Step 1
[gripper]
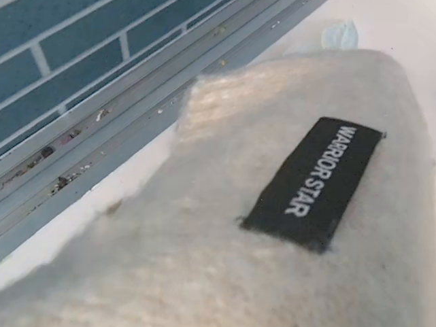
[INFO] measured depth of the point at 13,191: 36.6 centimetres
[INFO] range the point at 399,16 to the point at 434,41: 4.4 centimetres
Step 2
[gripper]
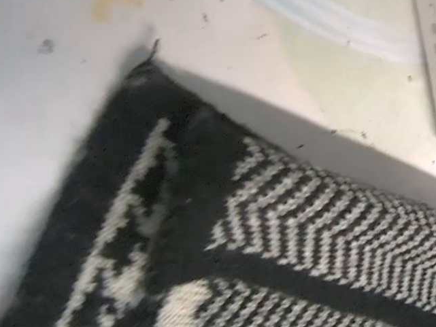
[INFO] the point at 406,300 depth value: 24.8 centimetres
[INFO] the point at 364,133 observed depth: 25.1 centimetres
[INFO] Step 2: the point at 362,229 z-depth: 22.5 centimetres
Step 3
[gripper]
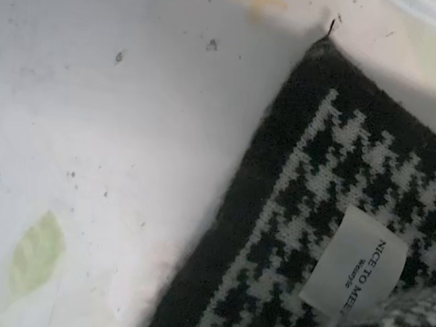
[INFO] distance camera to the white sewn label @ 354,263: 22.2 centimetres
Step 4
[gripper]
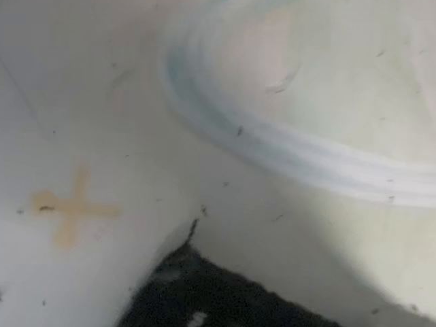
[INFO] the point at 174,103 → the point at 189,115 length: 0.6 centimetres
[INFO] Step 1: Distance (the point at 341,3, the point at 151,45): 18.0 centimetres
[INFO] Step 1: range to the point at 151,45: 43.4 centimetres
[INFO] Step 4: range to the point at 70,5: 15.2 centimetres
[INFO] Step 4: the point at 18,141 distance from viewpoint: 15.4 centimetres
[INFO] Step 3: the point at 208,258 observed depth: 21.6 centimetres
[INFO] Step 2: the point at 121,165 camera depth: 20.8 centimetres
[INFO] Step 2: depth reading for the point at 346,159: 25.0 centimetres
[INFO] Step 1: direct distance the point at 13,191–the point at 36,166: 2.0 centimetres
